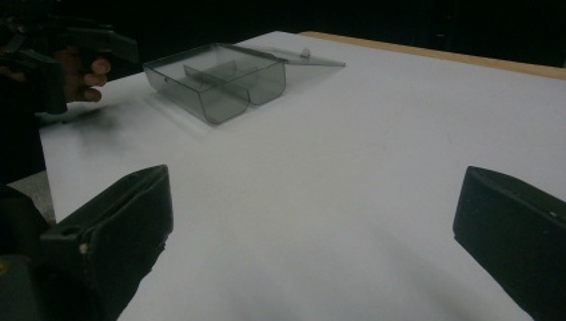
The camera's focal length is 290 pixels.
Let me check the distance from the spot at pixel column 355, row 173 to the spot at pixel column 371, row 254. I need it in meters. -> 0.080
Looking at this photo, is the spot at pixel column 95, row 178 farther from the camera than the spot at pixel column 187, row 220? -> Yep
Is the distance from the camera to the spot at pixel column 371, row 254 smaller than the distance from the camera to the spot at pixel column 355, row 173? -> Yep
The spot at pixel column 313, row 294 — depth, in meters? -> 0.163
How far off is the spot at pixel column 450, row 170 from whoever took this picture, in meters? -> 0.232
